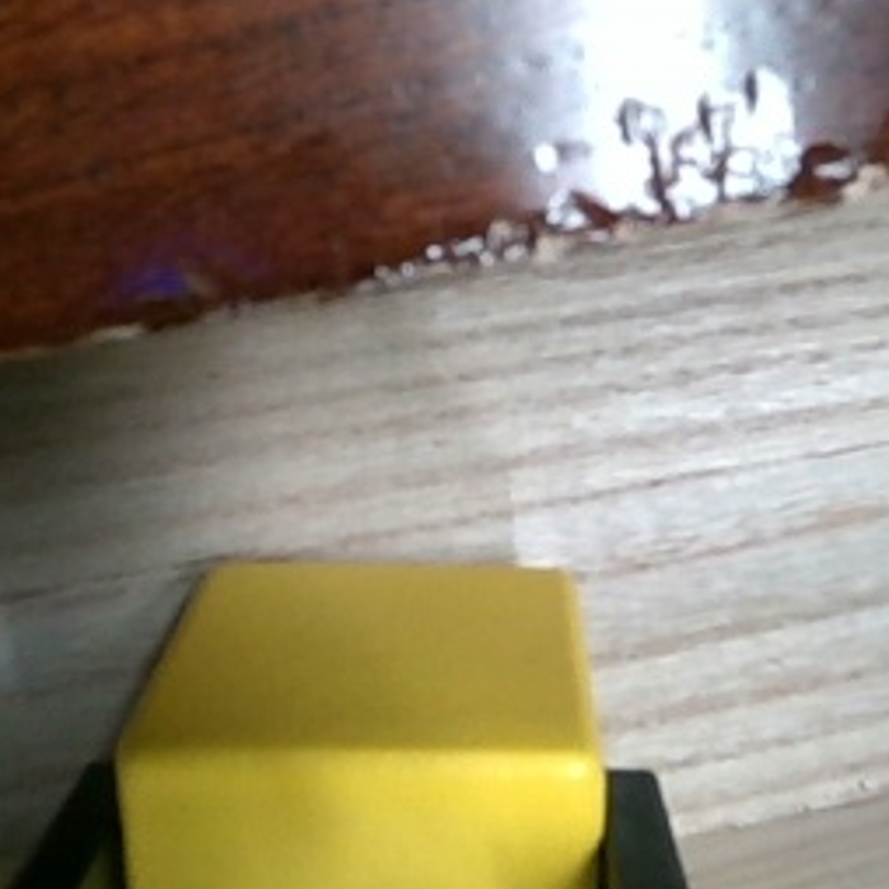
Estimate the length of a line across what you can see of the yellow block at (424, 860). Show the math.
Real size ~ 4.7 cm
Edges: (129, 855), (598, 864)
Size in the image = sqrt((598 - 129)**2 + (864 - 855)**2) = 469 px
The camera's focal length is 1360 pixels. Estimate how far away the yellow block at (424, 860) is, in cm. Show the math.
Depth = focal length * real size / size in the image = 1360 * 4.7 / 469 = 13.6 cm
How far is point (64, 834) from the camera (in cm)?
13.8
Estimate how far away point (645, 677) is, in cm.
20.1
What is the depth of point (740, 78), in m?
0.10
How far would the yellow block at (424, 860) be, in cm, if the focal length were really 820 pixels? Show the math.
Depth = focal length * real size / size in the image = 820 * 4.7 / 469 = 8.2 cm
